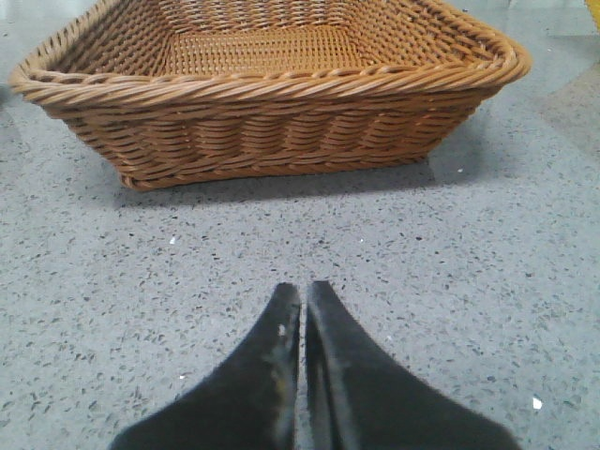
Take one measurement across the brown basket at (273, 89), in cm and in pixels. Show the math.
Real span ~ 20.7 cm
Edge pixels: (22, 95), (494, 95)
Span in the image = 494 - 22 = 472 px
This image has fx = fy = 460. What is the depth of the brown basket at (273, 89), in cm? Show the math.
Depth = focal length * real span / span in the image = 460 * 20.7 / 472 = 20.2 cm
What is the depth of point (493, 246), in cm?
20.9
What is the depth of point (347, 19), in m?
0.466
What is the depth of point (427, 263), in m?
0.199
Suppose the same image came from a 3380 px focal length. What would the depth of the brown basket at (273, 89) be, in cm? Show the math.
Depth = focal length * real span / span in the image = 3380 * 20.7 / 472 = 148.2 cm
